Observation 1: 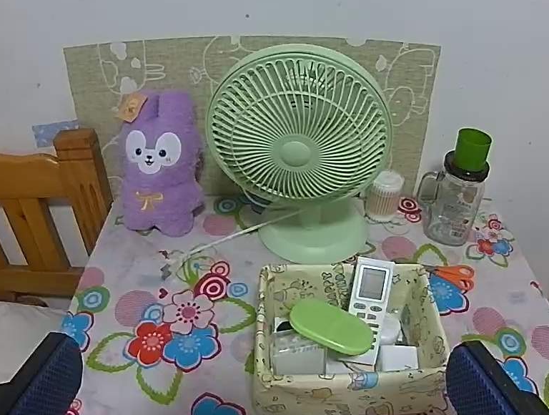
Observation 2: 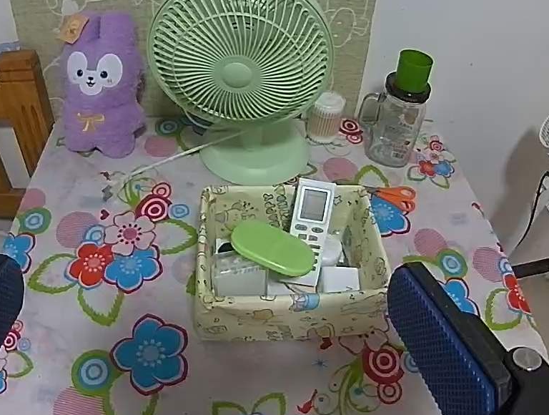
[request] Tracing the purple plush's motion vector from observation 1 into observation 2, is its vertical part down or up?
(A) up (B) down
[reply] (A)
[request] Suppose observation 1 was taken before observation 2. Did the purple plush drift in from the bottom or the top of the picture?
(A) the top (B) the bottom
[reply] (B)
